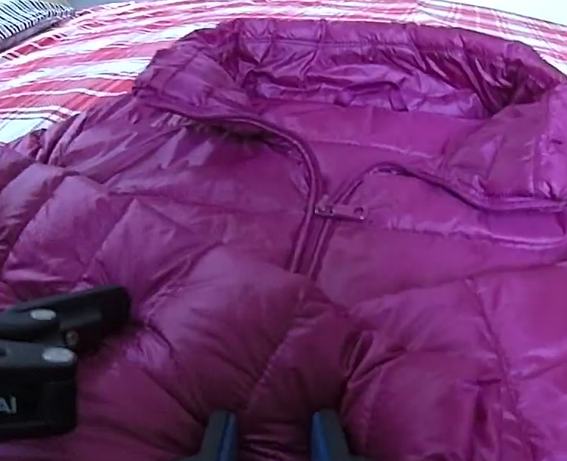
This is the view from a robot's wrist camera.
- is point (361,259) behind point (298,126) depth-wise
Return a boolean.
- False
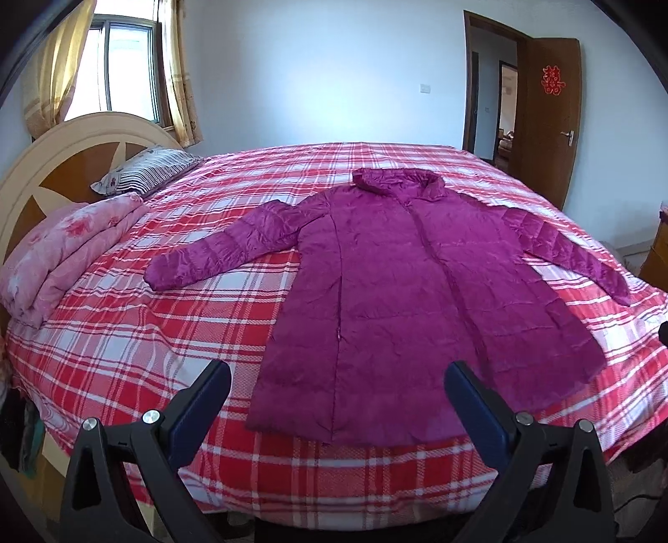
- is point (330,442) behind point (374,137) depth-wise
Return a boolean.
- False
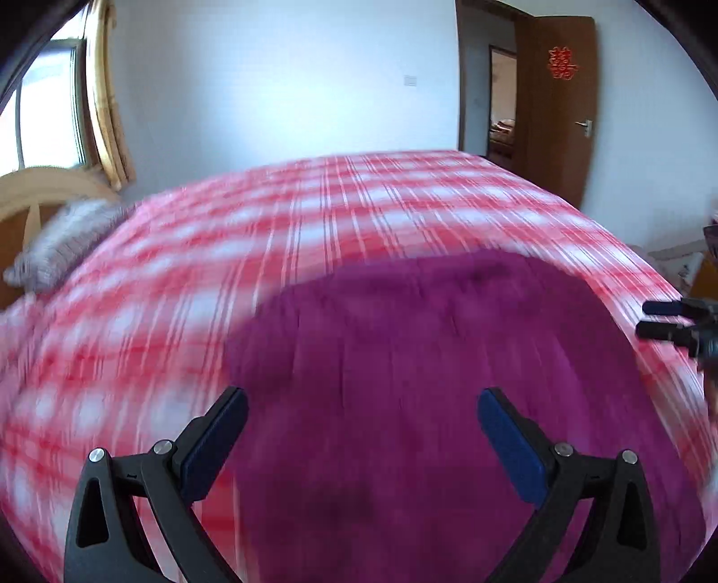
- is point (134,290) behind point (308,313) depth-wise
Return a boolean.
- True
